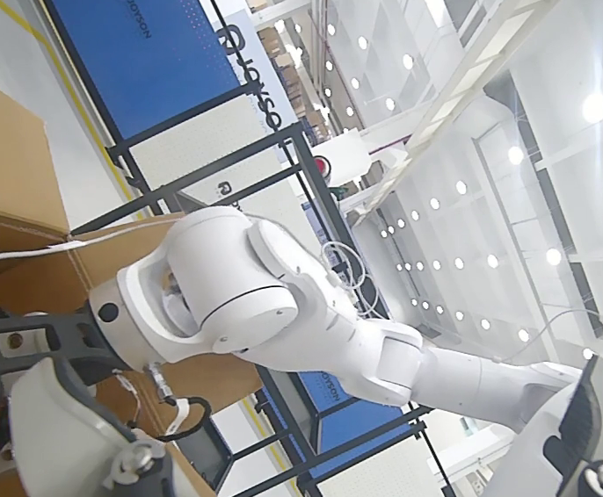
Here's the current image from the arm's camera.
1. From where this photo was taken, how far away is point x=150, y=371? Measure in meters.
Somewhere near 0.327 m.
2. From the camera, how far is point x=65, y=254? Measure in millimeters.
Somewhere near 469 mm.
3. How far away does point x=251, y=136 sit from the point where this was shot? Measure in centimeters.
Around 321.7 cm.
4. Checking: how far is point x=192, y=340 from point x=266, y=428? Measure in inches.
About 123.5 in.
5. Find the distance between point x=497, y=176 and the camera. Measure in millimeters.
Maybe 6101 mm.
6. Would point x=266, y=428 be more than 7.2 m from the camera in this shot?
No
